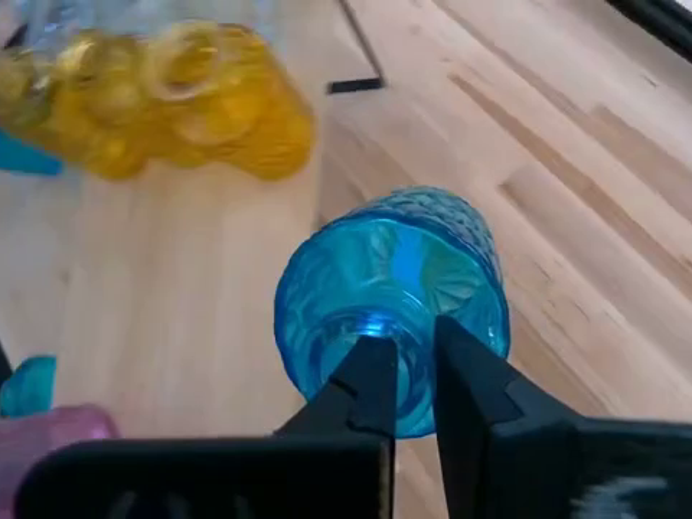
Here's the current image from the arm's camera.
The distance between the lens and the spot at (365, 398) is 6.8 cm.
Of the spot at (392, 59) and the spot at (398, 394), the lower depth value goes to the spot at (398, 394).
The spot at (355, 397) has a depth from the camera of 6.8 cm.
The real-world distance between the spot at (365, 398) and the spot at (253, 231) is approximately 26.1 cm.
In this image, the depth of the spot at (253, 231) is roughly 31.7 cm.
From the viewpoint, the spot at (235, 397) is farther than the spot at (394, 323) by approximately 20.0 cm.
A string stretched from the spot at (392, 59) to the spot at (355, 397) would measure 45.6 cm.
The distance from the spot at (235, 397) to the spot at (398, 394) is 23.1 cm.
